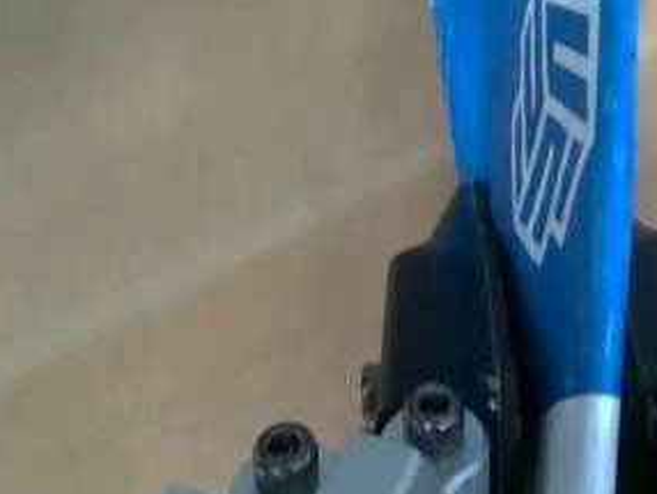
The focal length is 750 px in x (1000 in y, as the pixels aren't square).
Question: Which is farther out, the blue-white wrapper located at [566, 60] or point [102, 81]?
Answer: Point [102, 81].

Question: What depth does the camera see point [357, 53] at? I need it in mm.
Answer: ~174 mm.

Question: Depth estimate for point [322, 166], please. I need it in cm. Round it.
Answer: ~17 cm.

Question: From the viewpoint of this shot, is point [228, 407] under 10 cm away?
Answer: No.

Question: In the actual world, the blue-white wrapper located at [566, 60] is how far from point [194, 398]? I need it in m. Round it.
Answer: ~0.10 m.

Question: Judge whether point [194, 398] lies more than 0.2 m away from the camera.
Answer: No.

